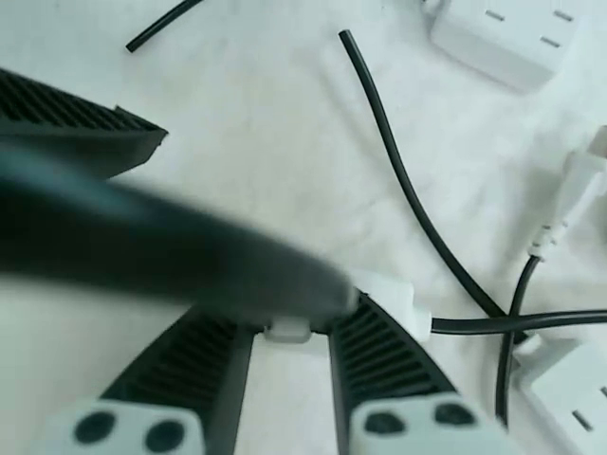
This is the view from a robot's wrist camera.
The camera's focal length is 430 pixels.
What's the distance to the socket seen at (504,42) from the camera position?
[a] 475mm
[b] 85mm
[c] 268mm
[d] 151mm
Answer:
[d]
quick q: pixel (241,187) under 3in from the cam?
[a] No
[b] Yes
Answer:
[a]
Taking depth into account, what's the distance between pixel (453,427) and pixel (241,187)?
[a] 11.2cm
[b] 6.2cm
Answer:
[a]
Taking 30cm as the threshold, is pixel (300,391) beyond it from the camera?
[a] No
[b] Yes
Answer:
[a]
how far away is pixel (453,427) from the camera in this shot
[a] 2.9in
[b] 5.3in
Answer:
[a]
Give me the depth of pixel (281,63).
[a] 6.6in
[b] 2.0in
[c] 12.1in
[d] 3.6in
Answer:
[a]
